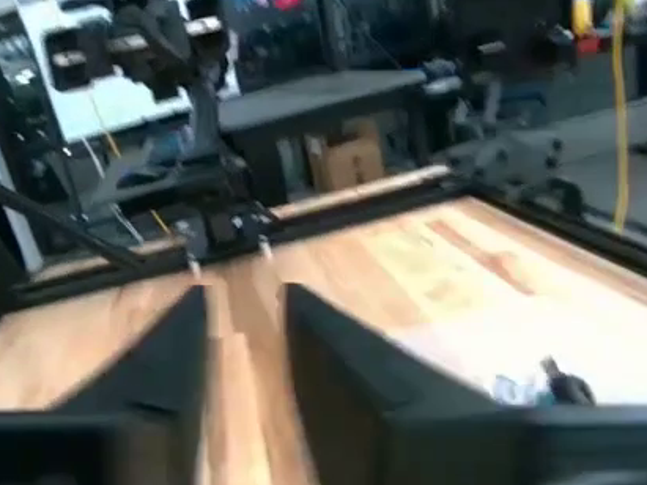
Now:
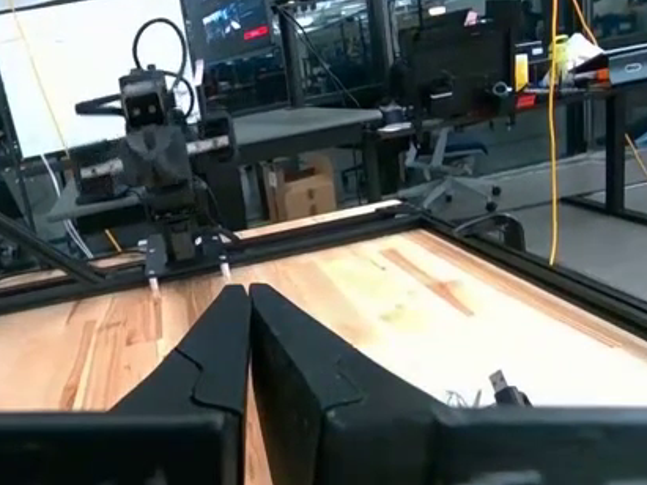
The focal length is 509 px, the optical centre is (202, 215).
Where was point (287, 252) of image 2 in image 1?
[329, 229]
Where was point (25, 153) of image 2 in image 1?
[67, 137]
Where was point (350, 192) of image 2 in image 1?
[397, 153]
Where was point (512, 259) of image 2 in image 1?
[569, 227]
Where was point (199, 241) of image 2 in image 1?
[237, 222]
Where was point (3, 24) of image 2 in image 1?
[36, 7]
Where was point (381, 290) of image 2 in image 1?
[428, 266]
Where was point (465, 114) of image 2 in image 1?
[518, 64]
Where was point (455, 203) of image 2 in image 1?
[511, 161]
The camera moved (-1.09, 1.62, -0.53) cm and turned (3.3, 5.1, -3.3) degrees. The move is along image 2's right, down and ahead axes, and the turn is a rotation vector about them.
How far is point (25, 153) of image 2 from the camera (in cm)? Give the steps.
In image 1: (67, 137)
Lens distortion: small
Corrected for the turn = (67, 137) rotated by (-3.3, -5.1, 3.3) degrees = (22, 156)
Disparity in x = 22 - 25 = -3 px, too small to triangulate
Depth ~ 296.5 cm
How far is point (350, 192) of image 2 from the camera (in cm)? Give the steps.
In image 1: (397, 153)
Lens distortion: small
Corrected for the turn = (397, 153) rotated by (-3.3, -5.1, 3.3) degrees = (348, 194)
Disparity in x = 348 - 350 = -2 px, too small to triangulate
Depth ~ 351.6 cm
